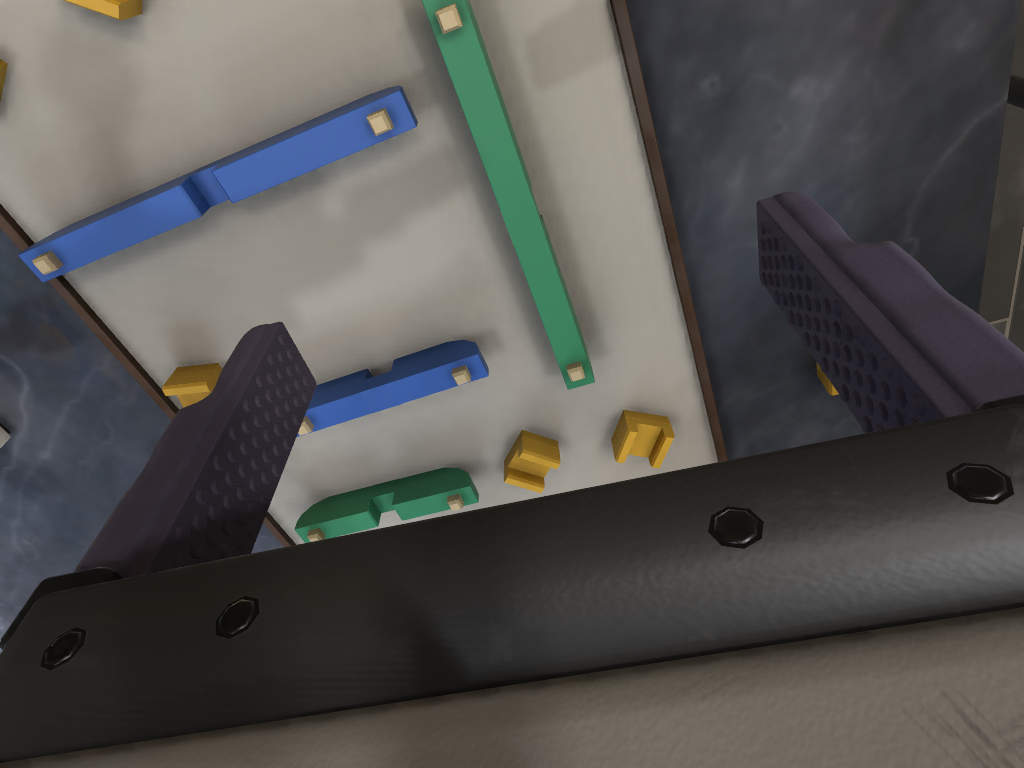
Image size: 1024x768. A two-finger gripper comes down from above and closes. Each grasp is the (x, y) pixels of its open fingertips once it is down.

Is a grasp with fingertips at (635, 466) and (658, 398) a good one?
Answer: Yes

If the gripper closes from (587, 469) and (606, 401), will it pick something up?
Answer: No

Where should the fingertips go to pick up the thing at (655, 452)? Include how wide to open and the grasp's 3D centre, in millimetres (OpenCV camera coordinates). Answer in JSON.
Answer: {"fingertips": [[600, 426], [677, 439]], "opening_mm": 52, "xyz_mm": [81, 31, 408]}

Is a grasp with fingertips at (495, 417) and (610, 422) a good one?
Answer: No

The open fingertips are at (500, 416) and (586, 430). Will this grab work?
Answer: No

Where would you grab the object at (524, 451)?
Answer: [[496, 444], [565, 464]]

